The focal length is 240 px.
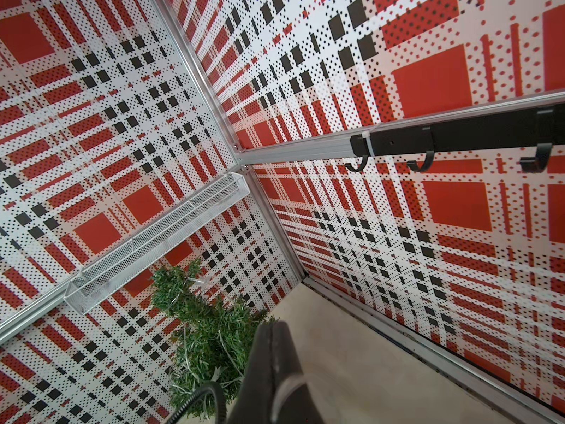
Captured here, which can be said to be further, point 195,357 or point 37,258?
point 37,258

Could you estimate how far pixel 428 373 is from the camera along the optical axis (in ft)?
1.58

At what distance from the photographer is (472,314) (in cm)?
42.8

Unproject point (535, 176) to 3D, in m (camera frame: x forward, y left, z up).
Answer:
(0.245, -0.247, 0.033)

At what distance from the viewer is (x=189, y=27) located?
54.0 centimetres

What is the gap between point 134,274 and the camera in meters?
0.51

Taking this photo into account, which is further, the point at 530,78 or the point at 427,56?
the point at 427,56

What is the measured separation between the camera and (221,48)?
0.49m

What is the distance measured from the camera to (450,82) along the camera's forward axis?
24.4 cm

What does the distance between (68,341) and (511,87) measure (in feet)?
2.86

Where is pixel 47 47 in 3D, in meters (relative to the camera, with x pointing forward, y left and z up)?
(0.459, 0.486, 0.316)

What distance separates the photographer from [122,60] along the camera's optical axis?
53.0 centimetres

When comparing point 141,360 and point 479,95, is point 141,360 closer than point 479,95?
No

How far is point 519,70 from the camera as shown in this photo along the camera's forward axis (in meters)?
0.20

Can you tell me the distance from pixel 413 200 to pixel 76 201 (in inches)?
27.02

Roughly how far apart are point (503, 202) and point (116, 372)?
2.815 feet

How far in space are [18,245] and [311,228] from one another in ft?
2.20

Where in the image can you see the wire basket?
(156,242)
